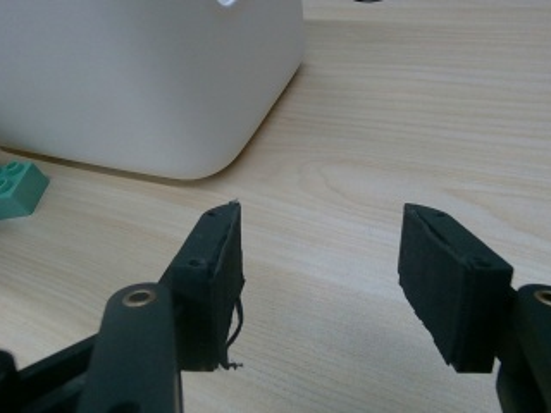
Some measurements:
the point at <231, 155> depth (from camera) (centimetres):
21.9
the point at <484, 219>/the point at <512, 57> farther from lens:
point at <512, 57>
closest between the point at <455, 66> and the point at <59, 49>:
point at <59, 49>
